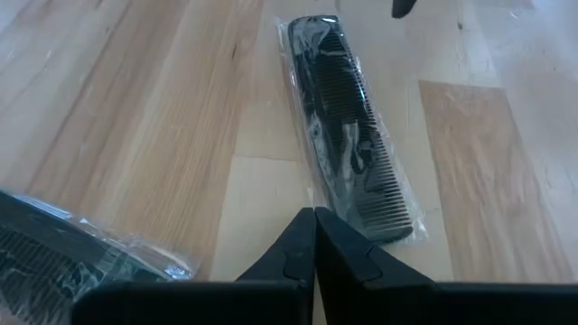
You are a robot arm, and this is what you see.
closest to lens, the spot at (293, 248) or the spot at (557, 172)	The spot at (293, 248)
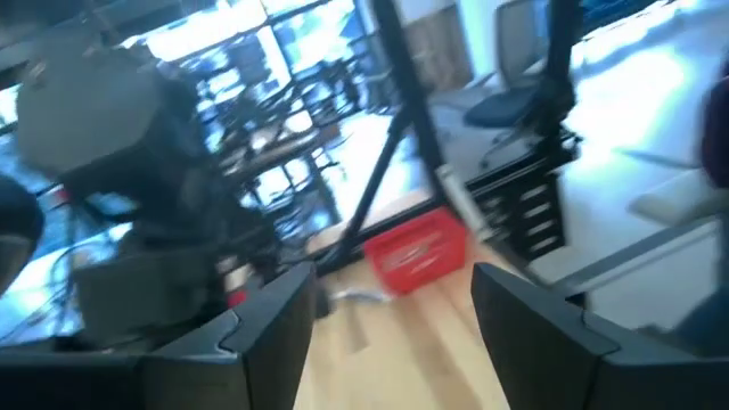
closest to lens, the spot at (673, 76) or the spot at (644, 262)	The spot at (644, 262)
